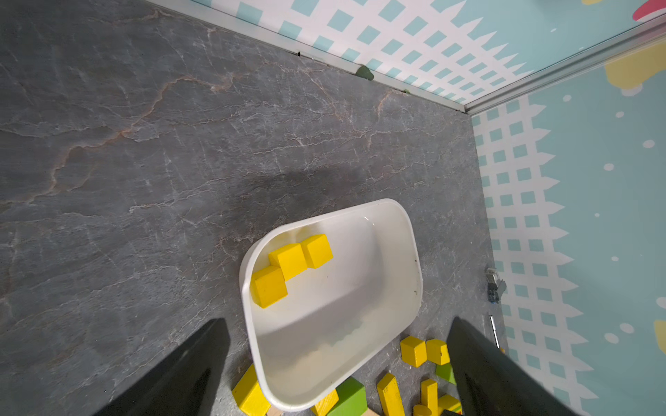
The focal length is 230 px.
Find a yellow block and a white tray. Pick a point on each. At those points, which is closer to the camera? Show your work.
Yellow block: at (315, 246), depth ≈ 28.1 cm
White tray: at (350, 305), depth ≈ 33.4 cm
Compare the depths: 28.1 < 33.4
Answer: yellow block
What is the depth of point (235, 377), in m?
0.242
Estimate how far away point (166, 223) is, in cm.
22.3
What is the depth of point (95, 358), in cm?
18.5
